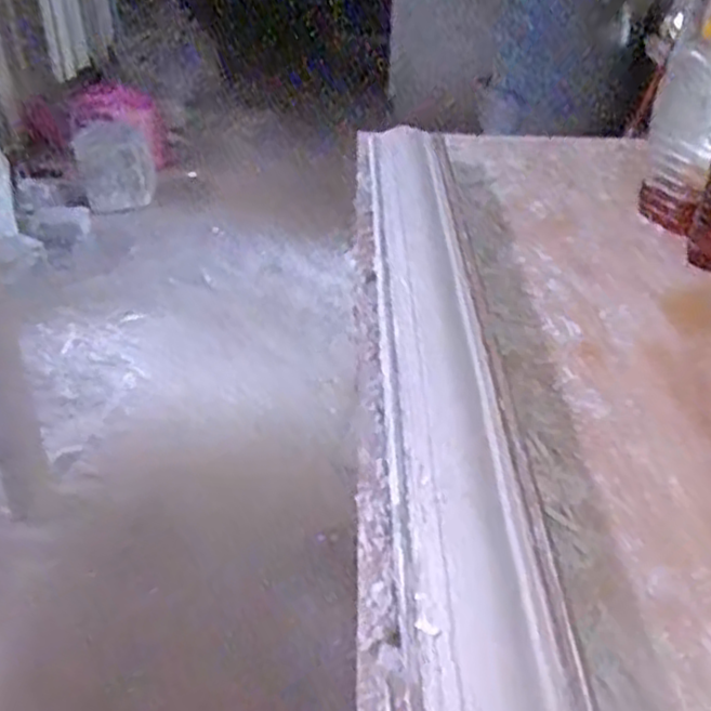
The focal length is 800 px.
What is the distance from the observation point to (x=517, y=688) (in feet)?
1.792

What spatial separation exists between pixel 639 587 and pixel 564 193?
907mm

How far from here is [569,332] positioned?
1031mm

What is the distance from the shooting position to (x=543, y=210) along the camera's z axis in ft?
4.578

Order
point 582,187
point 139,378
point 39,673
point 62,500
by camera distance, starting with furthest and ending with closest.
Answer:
point 139,378 > point 62,500 > point 39,673 > point 582,187

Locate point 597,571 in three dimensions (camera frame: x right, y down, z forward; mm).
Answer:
(218, 194, 710)

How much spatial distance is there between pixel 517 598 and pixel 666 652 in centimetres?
13.9

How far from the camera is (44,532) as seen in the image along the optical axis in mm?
1931

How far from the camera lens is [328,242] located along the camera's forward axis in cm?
286.4

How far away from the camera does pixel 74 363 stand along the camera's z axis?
2364 millimetres

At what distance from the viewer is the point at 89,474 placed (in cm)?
196.2

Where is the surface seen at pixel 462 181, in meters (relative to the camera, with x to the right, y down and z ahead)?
(0.192, -0.312, 1.428)

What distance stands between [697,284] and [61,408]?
168.4 centimetres

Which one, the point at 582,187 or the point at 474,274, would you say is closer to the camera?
the point at 474,274

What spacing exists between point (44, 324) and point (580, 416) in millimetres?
2232

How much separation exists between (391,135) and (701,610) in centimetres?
110.4

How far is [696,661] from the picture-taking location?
24.62 inches

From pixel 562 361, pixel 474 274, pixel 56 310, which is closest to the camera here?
pixel 562 361

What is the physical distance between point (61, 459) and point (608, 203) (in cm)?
140.2

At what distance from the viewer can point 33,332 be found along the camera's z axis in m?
2.659

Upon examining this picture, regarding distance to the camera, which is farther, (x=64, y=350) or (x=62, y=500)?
(x=64, y=350)

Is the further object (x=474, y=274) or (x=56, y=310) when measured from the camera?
(x=56, y=310)

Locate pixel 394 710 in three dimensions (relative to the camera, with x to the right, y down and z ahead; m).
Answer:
(0.029, 0.264, 0.594)
